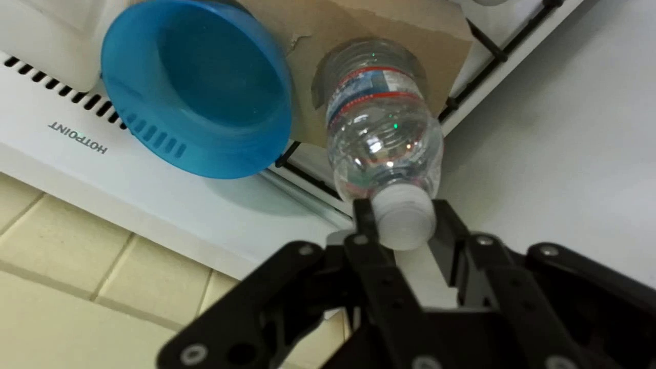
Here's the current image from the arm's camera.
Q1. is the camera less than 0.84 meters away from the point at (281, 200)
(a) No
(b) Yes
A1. (b)

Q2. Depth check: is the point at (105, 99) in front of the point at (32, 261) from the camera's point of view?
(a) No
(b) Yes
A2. (a)

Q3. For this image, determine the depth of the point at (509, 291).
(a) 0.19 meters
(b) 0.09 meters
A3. (b)

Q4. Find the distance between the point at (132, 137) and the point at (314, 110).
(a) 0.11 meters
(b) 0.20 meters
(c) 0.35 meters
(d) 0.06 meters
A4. (b)

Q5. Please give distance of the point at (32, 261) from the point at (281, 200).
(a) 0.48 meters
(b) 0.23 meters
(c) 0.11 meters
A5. (b)

